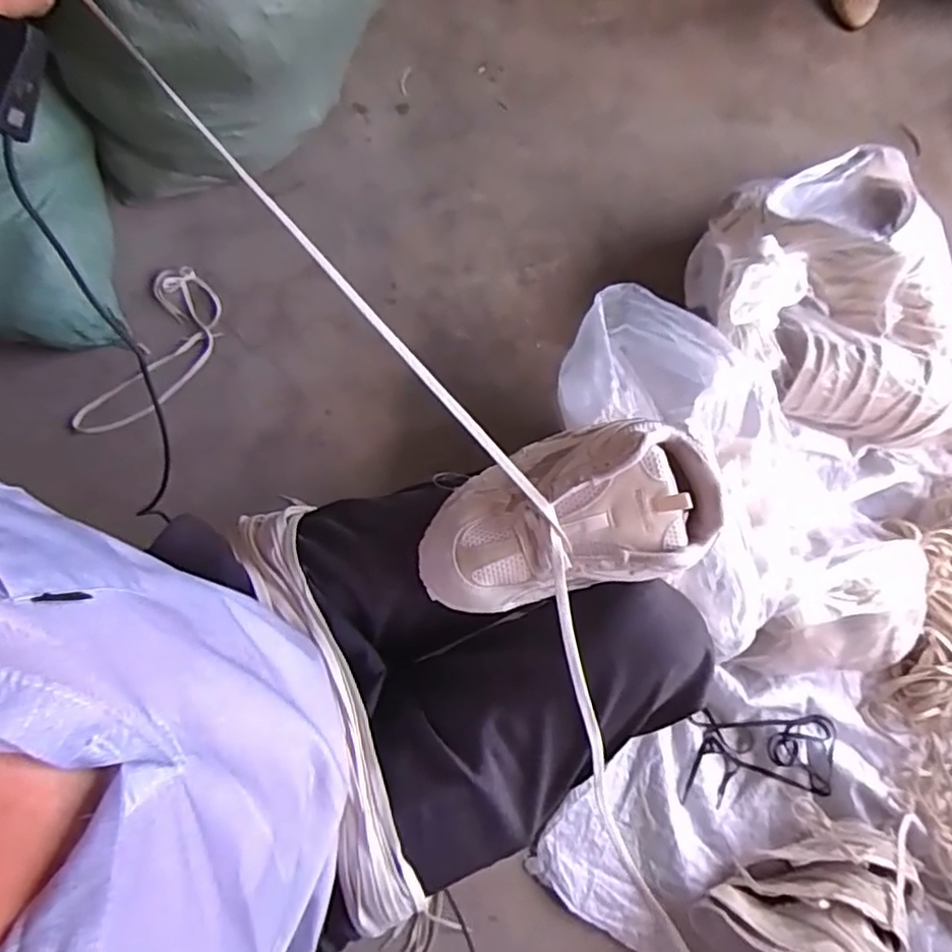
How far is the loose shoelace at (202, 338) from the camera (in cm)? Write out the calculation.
Opposite edges: (187, 266), (88, 435)
Physical size: about 32.7 cm
Apparent size = sqrt((187 - 88)^2 + (435 - 266)^2) = 196 px
Focal length: about 650 px
Distance from the camera = focal length * physical size / apparent size = 650 * 32.7 / 196 = 108.4 cm
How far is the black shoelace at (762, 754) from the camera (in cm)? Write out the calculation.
Opposite edges: (694, 756), (832, 763)
Physical size: about 20.1 cm
Apparent size = sqrt((832 - 694)^2 + (763 - 756)^2) = 138 px
Distance from the camera = focal length * physical size / apparent size = 650 * 20.1 / 138 = 94.7 cm
